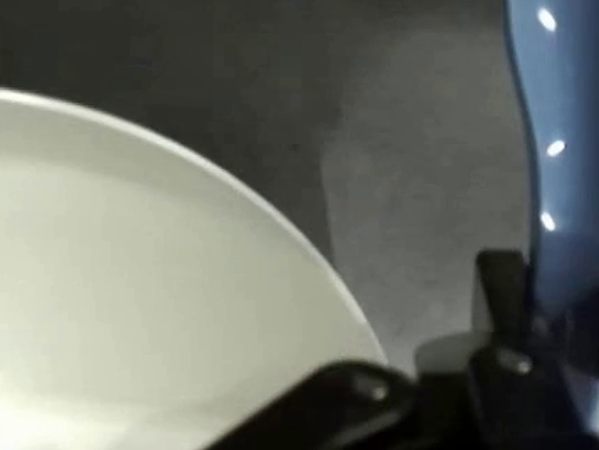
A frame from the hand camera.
How far from the camera would you say the point at (376, 331) is?
Around 273 mm.

For the log: distance between the point at (491, 374) and the point at (376, 331)?
Best guess: 150 mm.

Can you tell how far the point at (551, 236) is from the camera?
Depth: 156 mm.

Checking: how far is the point at (345, 11) from my camera right now?
That's 253 mm.

What's the difference between how far the point at (103, 303) is and how far the point at (491, 374) is from the camera?
Depth difference is 88 mm.

I need to know: is the point at (324, 236) over 600 mm from the camera? (Y/N)
N

How far would I have to move to get from the point at (324, 236) to the point at (345, 11) in a straight line?
Looks like 57 mm.

The point at (103, 303) to the point at (94, 46), how far?
That's roughly 62 mm.

